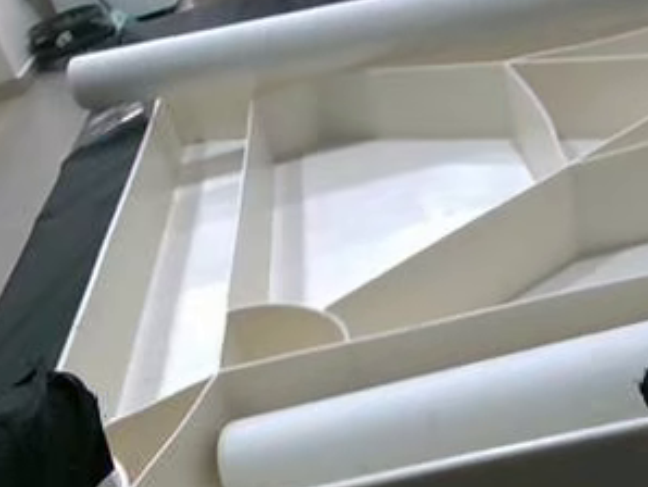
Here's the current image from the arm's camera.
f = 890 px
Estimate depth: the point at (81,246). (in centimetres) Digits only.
41.1
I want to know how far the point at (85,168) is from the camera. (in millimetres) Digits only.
505
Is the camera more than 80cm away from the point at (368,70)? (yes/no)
No.
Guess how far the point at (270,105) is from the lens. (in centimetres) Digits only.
41.8
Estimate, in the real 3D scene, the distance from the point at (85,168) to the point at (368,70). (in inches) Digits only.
7.4
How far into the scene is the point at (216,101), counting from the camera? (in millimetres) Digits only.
419
